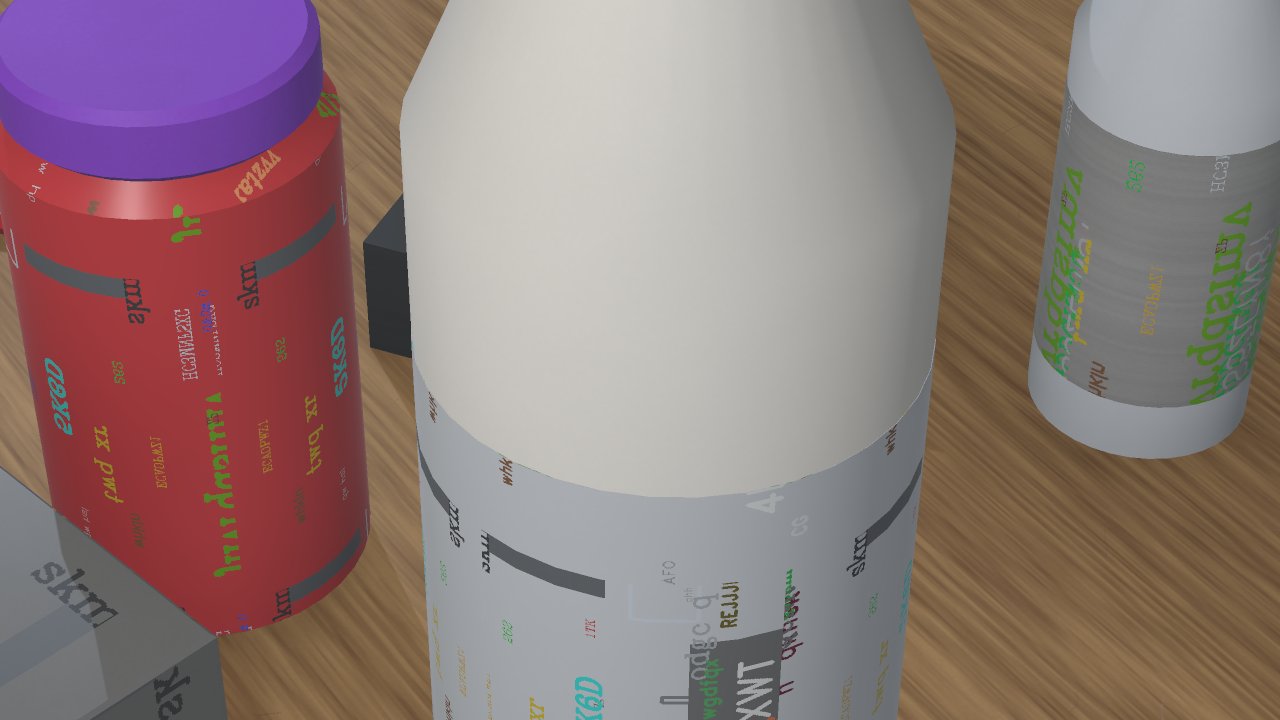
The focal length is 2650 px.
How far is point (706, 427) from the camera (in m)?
0.348
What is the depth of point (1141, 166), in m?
0.544
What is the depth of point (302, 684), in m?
0.534
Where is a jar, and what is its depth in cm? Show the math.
Position in the image: (188, 293)
Endpoints: (20, 325), (354, 300)
Size in pixels = sqrt((354 - 20)^2 + (325 - 300)^2) = 335 px
True size ≈ 6.4 cm
Distance from the camera = focal length * true size / size in pixels = 2650 * 6.4 / 335 = 50.6 cm
